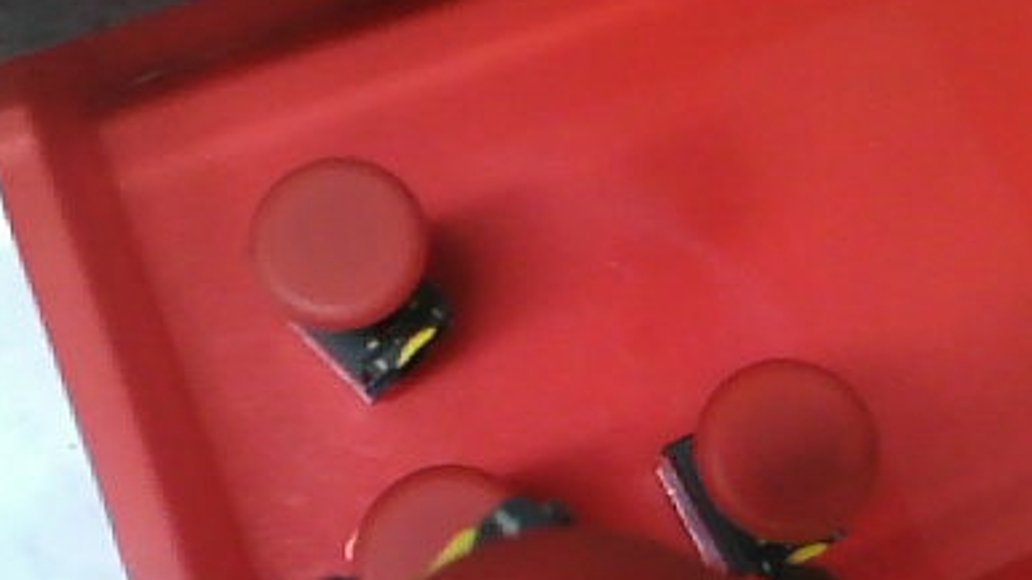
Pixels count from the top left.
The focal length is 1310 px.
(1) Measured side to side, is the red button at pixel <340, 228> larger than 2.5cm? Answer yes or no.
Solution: Yes.
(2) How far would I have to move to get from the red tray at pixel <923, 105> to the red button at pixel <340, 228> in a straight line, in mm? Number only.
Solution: 186
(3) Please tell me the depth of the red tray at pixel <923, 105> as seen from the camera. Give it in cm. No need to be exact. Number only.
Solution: 38
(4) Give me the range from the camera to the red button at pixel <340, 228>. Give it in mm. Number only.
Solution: 280
